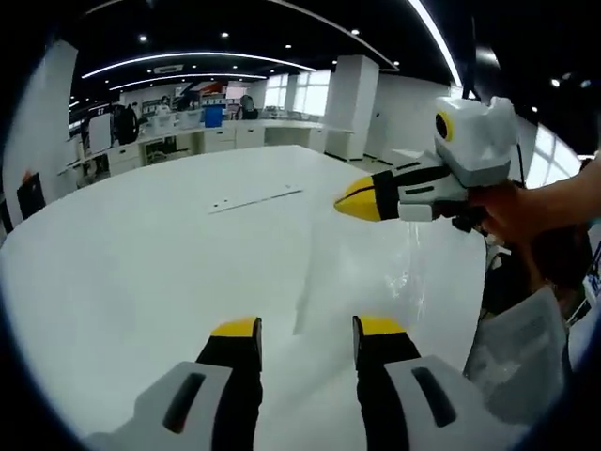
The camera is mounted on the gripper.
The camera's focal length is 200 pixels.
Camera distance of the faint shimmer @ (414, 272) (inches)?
About 13.9 inches.
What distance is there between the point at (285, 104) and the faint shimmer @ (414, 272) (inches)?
Looks like 248.5 inches.
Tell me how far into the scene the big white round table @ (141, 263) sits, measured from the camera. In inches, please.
The big white round table @ (141, 263) sits about 10.8 inches away.
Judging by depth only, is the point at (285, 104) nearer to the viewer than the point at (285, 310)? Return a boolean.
false
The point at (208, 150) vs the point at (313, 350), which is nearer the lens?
The point at (313, 350) is closest.
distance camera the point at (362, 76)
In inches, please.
116.4 inches or so.
